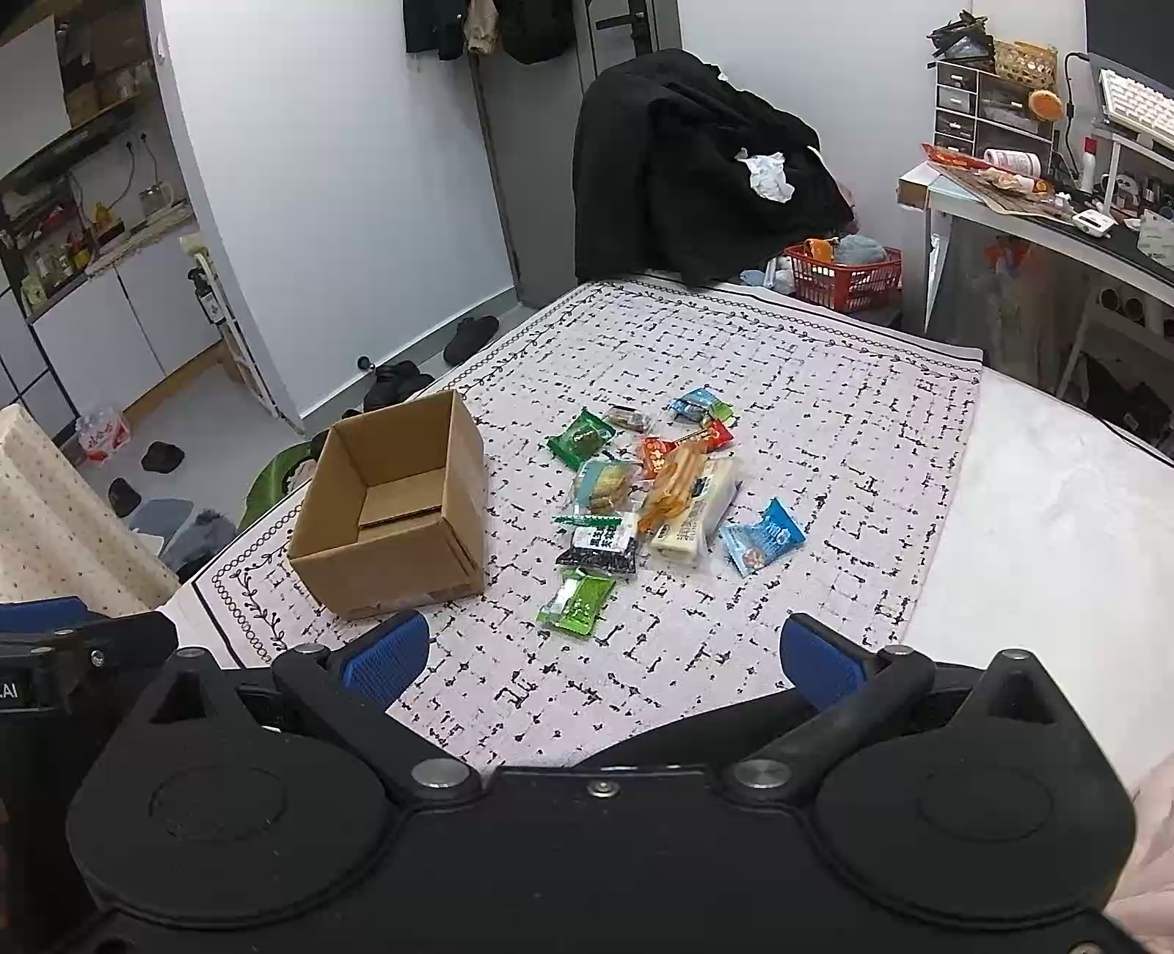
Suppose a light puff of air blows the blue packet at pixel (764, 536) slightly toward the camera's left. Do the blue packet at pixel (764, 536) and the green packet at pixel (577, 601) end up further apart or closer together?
Closer together
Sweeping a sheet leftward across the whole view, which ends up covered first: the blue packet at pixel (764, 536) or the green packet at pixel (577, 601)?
The blue packet
